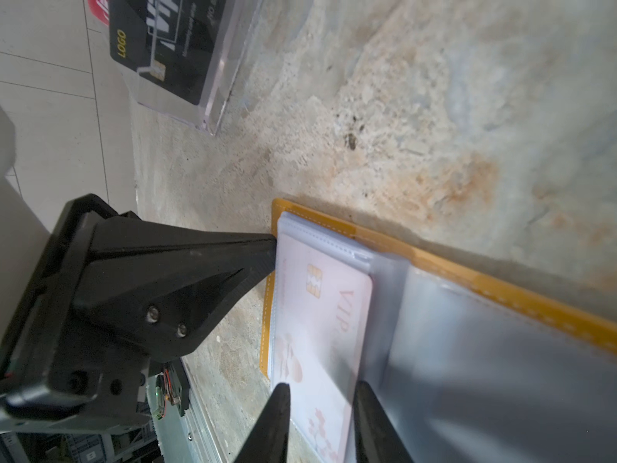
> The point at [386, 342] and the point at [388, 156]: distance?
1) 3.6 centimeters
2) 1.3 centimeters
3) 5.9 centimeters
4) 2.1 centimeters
3)
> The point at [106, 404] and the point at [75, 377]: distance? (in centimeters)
2.0 centimeters
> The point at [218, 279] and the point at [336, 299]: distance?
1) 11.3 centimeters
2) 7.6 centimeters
2)
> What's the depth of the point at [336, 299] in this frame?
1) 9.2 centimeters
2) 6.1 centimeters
1)
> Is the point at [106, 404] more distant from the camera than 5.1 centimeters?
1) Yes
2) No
1)
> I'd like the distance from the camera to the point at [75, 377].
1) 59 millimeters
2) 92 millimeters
2)
